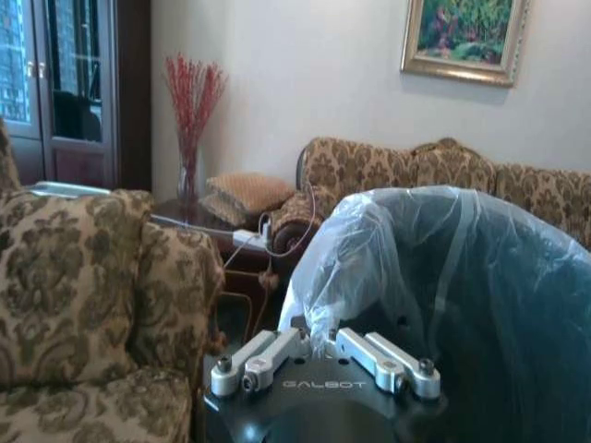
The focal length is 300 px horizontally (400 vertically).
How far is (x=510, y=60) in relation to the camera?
2.085 metres

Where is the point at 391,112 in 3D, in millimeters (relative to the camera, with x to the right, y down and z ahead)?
(658, -607, 2164)

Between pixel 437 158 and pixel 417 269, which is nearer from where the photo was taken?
pixel 417 269

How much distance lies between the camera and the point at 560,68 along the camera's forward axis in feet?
6.900

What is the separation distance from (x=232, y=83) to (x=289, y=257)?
125.3cm

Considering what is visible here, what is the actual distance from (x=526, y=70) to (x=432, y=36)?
0.701m

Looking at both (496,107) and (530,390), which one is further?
(496,107)

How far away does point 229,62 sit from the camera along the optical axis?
2135 millimetres

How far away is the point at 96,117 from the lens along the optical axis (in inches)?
73.38

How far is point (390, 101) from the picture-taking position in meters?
2.156

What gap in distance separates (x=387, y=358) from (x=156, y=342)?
840 mm

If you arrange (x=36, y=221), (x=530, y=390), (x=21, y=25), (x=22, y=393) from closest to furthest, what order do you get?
1. (x=530, y=390)
2. (x=22, y=393)
3. (x=36, y=221)
4. (x=21, y=25)

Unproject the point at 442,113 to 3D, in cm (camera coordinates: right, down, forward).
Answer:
(102.5, -60.2, 216.2)

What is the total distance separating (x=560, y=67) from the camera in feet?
6.900

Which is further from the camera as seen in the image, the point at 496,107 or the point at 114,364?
the point at 496,107

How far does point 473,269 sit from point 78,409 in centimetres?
79.5

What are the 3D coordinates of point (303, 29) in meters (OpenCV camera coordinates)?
(0.018, -1.021, 2.099)

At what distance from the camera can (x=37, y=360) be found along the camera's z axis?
691 mm

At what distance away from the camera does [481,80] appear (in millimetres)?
2118

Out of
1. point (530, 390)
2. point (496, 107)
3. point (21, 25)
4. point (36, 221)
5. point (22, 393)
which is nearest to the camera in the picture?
point (530, 390)

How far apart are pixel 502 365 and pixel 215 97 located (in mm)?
2199

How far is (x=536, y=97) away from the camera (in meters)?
2.135

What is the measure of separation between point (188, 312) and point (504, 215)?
2.643 ft
